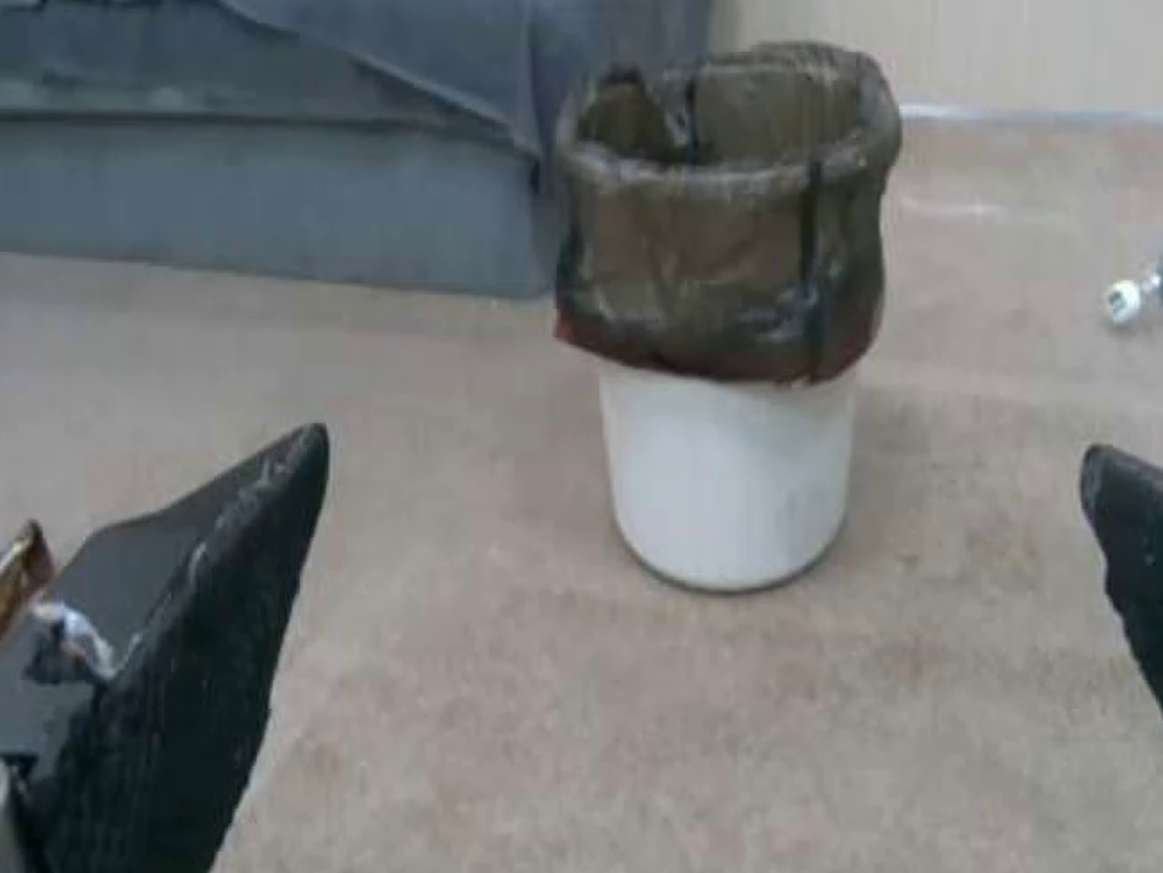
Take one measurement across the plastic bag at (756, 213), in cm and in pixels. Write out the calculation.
Real size ≈ 20.6 cm
Endpoints: (574, 211), (881, 215)
Size in pixels = √((881 - 574)² + (215 - 211)²) = 307 px
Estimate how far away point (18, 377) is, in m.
1.094
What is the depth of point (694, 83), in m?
0.745
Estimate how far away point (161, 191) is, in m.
1.284
